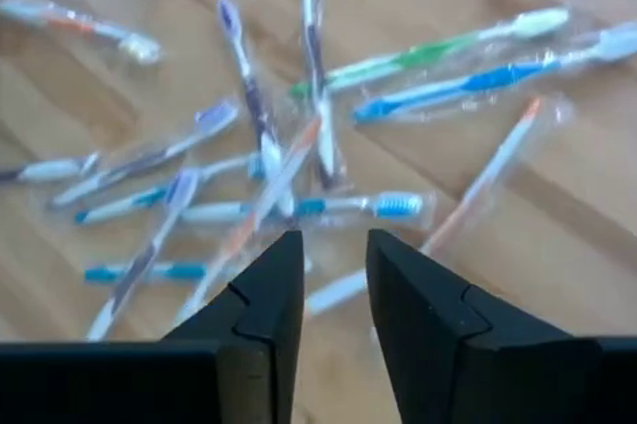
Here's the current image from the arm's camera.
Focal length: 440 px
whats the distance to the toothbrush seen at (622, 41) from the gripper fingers 25.6 cm
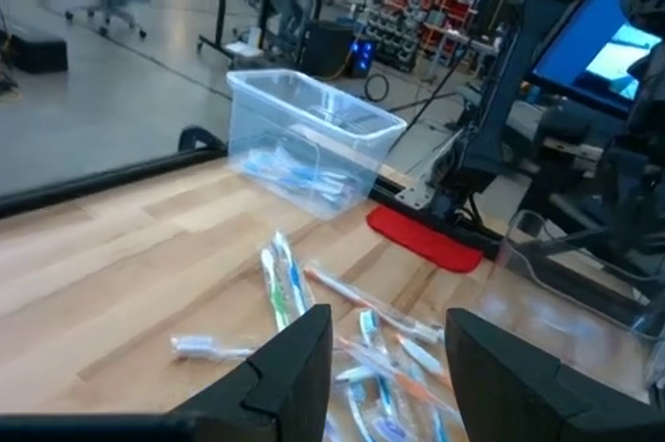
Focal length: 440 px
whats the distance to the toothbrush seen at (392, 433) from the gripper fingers 28.4 cm
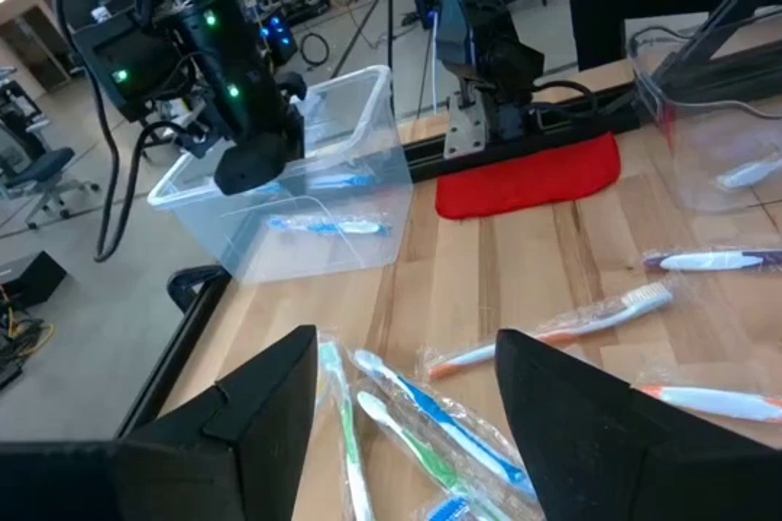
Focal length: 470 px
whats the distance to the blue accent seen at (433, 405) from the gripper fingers 24.8 cm
